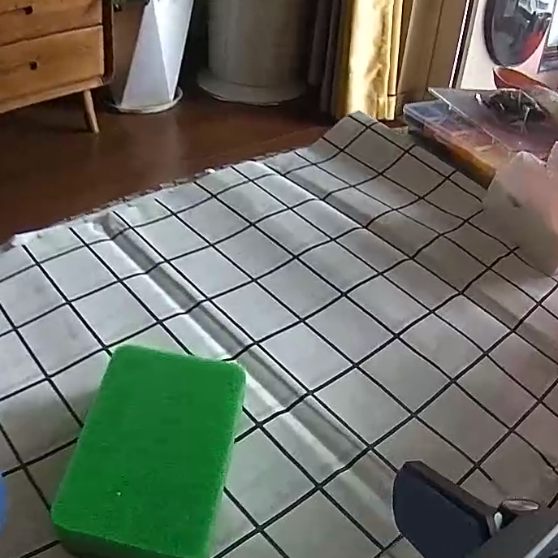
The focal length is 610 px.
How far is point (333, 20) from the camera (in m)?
1.459
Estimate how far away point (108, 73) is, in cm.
142.8
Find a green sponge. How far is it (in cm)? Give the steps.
Pixel: (140, 490)
Edges: (78, 444), (225, 475)
Span in the image = sqrt((225 - 78)^2 + (475 - 444)^2) = 150 px
Physical span: about 6.4 cm
Distance = focal length * physical span / span in the image = 610 * 6.4 / 150 = 26.0 cm
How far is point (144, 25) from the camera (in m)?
1.405
